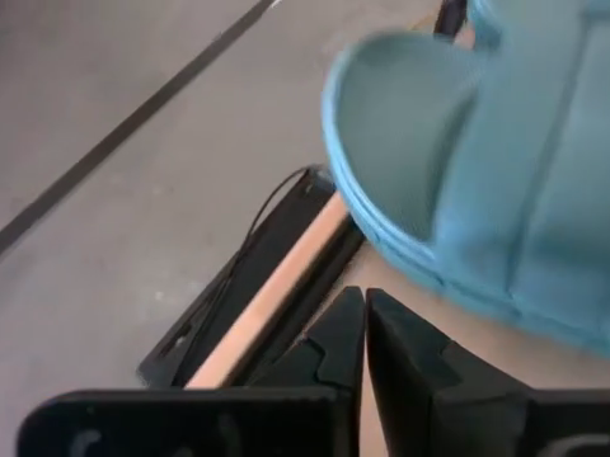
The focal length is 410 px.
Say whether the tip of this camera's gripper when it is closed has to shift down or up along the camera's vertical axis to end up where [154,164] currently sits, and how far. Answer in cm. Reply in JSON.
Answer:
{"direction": "up", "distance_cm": 23.6}

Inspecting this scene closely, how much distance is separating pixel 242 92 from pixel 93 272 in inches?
31.73

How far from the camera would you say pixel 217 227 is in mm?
1261

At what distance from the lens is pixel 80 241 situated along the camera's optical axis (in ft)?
4.25

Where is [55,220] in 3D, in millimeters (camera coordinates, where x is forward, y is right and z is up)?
(1347, -795, 26)

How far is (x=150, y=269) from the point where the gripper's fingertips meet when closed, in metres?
1.21

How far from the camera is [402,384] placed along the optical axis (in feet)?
0.23

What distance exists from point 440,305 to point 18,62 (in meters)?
2.08

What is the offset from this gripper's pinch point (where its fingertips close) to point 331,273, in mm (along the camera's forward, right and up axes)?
(182, 3, -12)

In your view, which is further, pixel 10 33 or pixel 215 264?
pixel 10 33

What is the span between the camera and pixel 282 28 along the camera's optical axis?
1.70m

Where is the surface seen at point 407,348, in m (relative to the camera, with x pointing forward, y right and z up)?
(0.069, 0.018, -0.021)

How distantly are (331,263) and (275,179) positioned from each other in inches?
41.53

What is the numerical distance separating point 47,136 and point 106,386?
976 millimetres

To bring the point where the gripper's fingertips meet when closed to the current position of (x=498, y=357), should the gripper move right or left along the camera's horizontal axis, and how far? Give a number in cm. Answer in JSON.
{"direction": "right", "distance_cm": 11.8}

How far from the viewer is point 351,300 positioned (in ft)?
0.31

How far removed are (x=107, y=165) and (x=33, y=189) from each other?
0.851 feet

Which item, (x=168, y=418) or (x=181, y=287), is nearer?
(x=168, y=418)

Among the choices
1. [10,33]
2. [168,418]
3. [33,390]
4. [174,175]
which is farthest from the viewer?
[10,33]

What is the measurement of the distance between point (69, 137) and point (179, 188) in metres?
0.52

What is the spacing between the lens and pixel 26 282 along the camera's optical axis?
1.25 meters

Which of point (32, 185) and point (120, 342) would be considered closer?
point (120, 342)

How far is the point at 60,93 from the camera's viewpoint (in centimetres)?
164.5

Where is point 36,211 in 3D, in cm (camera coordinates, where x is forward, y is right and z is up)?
(137.5, -87.2, 5.6)

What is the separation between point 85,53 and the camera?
174.5cm

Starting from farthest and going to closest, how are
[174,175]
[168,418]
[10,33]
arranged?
1. [10,33]
2. [174,175]
3. [168,418]

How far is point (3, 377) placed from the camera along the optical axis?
1126 mm
